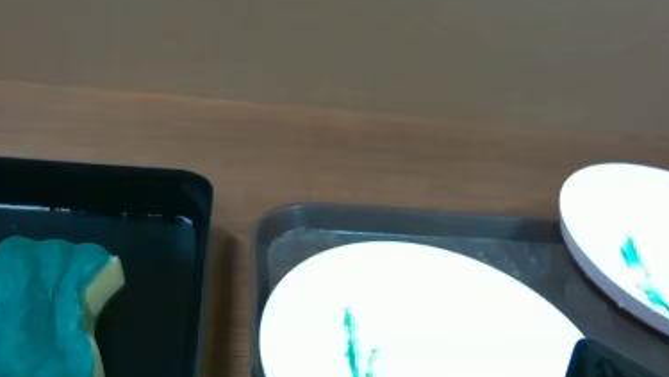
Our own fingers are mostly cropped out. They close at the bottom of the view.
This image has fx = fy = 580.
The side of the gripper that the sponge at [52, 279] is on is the left.
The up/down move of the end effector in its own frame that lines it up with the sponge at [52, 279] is 4.6 inches down.
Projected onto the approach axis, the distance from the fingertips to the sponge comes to 7.1 inches.
